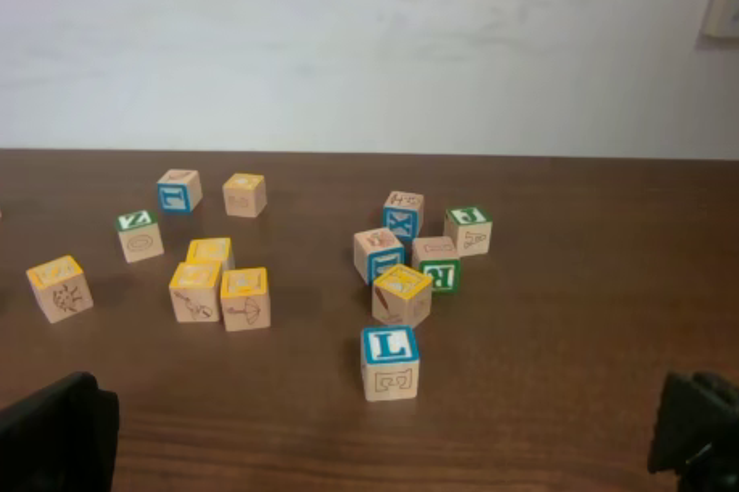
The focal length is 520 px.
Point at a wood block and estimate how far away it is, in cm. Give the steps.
Pixel: (243, 190)
Opposite edges: (244, 174), (244, 216)
Apparent size = 216 − 174 = 42 px
Real size ≈ 4.0 cm
Depth = focal length × real size / apparent size = 520 × 4.0 / 42 = 49.5 cm
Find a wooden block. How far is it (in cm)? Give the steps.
Pixel: (58, 280)
Opposite edges: (50, 262), (72, 316)
Apparent size = √((72 − 50)² + (316 − 262)²) = 58 px
Real size ≈ 4.2 cm
Depth = focal length × real size / apparent size = 520 × 4.2 / 58 = 37.7 cm
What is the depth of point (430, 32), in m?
0.561
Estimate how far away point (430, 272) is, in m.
0.386
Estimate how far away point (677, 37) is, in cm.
55.0
